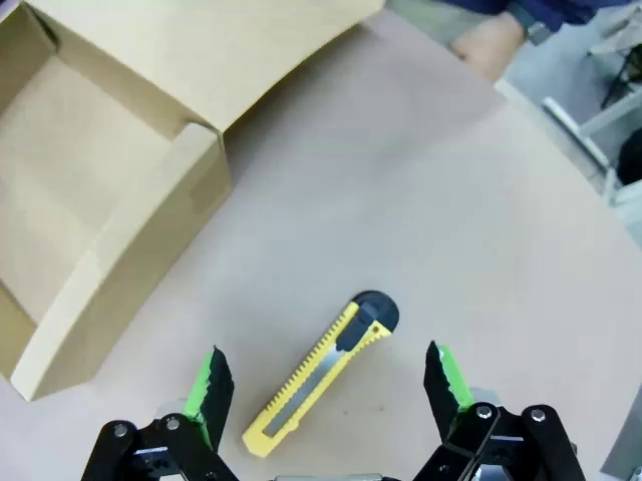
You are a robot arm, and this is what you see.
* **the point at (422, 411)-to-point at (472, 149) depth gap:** 43 mm.
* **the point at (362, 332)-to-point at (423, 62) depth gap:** 60 mm.
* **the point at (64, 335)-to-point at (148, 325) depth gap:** 89 mm.
